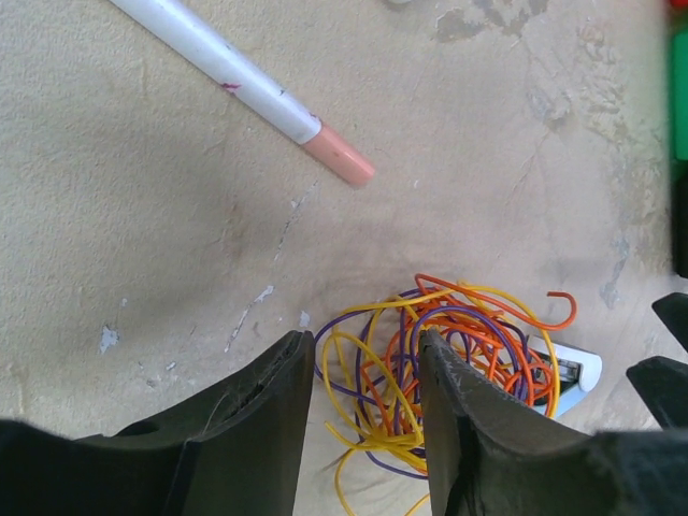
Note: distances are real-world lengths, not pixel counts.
Q1. Kindly provide the distance between the point at (432, 264) and the point at (185, 383). Reply in plain English.
A1. The point at (432, 264) and the point at (185, 383) are 4.9 inches apart.

Q2. Could you estimate how far the point at (285, 175) is from the camera? Reply in plain English.
A2. By my estimate, the point at (285, 175) is 7.1 inches from the camera.

Q3. Estimate the camera's range to the point at (26, 38). Reply in plain English.
A3. Along the camera's viewing axis, the point at (26, 38) is 5.2 inches out.

Q4. Tell me how far into the scene the point at (185, 383) sits, measured from the camera. Reply in plain English.
A4. Seen from the camera, the point at (185, 383) lies at a depth of 6.8 inches.

Q5. How far does the camera sit from the point at (314, 291)? Reply in plain English.
A5. In camera coordinates, the point at (314, 291) has a depth of 7.7 inches.

Q6. How far would I have to move to get from the point at (26, 38) to the point at (314, 291) in a straight line? Reply in plain English.
A6. A string stretched from the point at (26, 38) to the point at (314, 291) would measure 4.8 inches.

Q7. depth from camera for the point at (208, 212)
Reply in plain English.
A7. In camera coordinates, the point at (208, 212) has a depth of 6.5 inches.

